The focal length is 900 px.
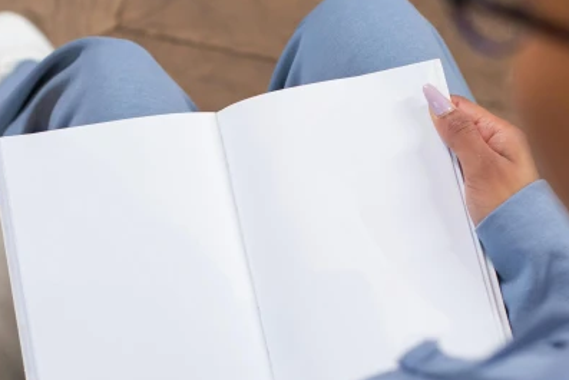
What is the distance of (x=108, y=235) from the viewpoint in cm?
68

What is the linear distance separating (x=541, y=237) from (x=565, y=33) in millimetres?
422

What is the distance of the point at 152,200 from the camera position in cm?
69

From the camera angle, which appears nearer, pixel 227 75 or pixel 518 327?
pixel 518 327

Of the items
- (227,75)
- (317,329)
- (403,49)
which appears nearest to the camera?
(317,329)

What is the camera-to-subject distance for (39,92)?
0.86 m

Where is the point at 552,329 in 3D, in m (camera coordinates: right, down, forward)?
(0.15, 0.08, 0.50)

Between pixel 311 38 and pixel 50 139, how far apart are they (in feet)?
0.92

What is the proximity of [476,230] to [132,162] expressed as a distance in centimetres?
27

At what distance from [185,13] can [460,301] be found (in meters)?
0.71

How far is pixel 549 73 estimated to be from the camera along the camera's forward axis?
0.30 metres

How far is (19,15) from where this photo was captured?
47.5 inches

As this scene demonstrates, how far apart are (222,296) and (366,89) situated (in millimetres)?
201

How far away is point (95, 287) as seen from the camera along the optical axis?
0.66 m

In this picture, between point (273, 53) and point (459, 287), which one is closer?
point (459, 287)

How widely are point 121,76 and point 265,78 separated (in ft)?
1.37

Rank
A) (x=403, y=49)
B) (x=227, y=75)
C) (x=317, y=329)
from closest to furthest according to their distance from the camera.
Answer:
(x=317, y=329) < (x=403, y=49) < (x=227, y=75)

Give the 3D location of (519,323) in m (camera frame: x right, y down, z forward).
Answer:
(0.18, 0.10, 0.68)

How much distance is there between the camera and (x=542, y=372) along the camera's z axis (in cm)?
40

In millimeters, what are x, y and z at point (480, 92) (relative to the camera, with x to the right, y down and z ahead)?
(269, -133, 1236)

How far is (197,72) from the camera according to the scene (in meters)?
1.21

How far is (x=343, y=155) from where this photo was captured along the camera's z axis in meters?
0.70

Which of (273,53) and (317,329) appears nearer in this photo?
(317,329)
